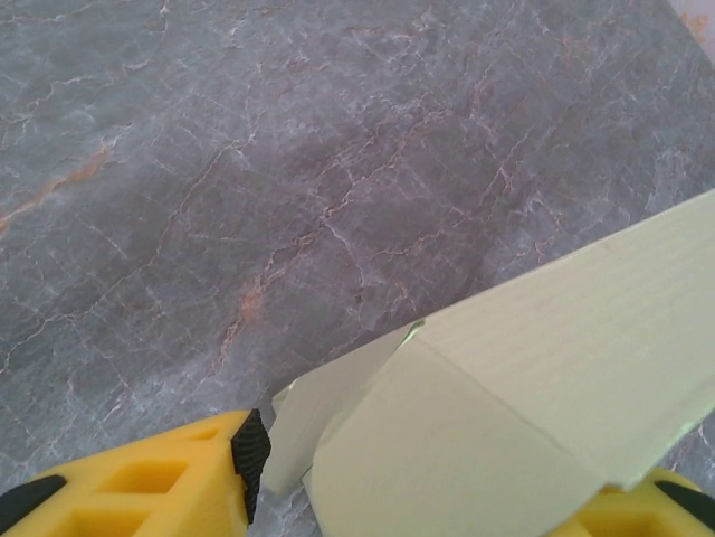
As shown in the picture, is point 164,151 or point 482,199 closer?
point 164,151

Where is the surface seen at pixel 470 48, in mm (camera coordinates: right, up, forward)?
(91, 168, 333)

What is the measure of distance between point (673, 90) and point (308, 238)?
1.355 feet

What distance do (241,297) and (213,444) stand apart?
143mm

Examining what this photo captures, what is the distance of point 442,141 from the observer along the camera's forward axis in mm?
292

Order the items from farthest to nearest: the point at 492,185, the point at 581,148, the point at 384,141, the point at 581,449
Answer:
the point at 581,148 → the point at 492,185 → the point at 384,141 → the point at 581,449

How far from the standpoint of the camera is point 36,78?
211 mm

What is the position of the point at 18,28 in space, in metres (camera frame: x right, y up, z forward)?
(-0.165, 0.119, 0.216)

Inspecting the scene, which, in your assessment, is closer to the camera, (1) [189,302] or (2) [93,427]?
(2) [93,427]

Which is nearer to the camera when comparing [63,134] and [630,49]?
[63,134]

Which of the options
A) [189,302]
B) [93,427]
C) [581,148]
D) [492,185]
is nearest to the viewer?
[93,427]

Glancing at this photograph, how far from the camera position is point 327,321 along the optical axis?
225 mm

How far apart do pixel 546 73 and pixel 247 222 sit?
0.29m

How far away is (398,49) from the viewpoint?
305mm

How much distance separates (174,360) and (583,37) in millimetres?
431

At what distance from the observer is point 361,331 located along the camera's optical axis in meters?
0.23

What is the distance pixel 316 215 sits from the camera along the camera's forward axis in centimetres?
24.2

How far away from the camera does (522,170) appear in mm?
311

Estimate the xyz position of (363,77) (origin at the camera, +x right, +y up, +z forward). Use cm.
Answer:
(0.8, 12.5, 28.5)

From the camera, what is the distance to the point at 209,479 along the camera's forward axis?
0.07m

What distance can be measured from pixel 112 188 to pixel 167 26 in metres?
0.11

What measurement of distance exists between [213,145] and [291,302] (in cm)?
9.3

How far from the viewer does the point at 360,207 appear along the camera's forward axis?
9.99 inches
